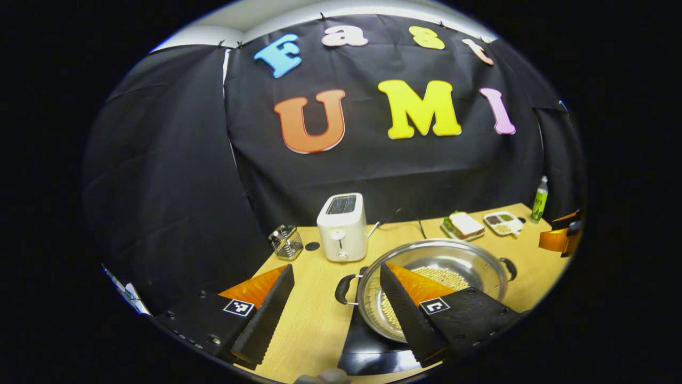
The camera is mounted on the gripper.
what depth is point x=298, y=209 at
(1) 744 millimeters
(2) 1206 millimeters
1
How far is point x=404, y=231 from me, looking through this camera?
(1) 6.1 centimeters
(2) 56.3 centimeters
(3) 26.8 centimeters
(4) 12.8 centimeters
2
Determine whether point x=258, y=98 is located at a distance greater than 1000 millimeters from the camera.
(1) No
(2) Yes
1
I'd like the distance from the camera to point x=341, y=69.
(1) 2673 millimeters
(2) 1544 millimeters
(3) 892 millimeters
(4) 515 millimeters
4
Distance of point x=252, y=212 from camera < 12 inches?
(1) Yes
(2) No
2
